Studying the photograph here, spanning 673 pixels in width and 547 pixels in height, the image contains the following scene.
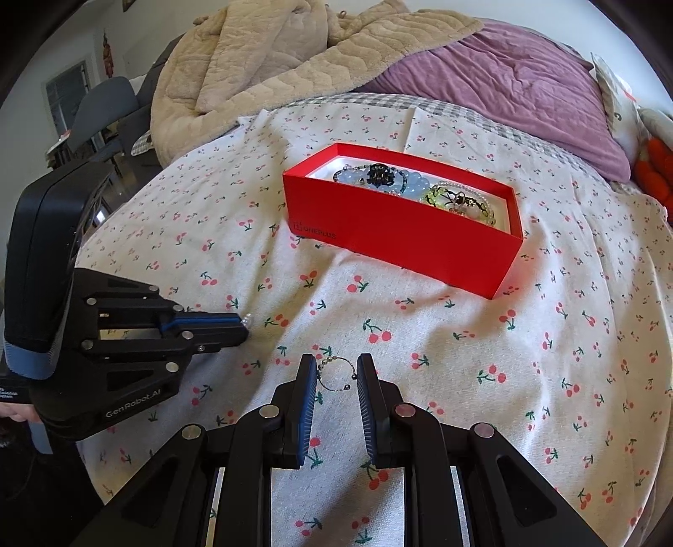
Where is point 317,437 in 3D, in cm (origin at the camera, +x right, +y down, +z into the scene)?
(-1.0, 7.3, 12.0)

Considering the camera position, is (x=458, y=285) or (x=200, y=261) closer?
(x=458, y=285)

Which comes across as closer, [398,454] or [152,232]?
[398,454]

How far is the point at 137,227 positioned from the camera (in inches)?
11.20

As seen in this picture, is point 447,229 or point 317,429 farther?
point 447,229

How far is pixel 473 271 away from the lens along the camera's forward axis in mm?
161

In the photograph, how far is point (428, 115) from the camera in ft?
1.100

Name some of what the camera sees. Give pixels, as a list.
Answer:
- thin wire ring (335, 373)

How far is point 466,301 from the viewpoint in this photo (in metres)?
0.166

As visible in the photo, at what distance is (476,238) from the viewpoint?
14.4 centimetres

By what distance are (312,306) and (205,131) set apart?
59.0cm

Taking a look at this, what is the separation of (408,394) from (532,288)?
12.7cm

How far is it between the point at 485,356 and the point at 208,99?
32.48 inches

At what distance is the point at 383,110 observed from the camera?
0.354 m

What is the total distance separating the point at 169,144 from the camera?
1.695 feet

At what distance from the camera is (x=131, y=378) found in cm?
9.0

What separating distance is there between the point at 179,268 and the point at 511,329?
0.270 meters

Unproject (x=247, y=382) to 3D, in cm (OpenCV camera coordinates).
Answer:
(-5.4, 5.2, 14.3)
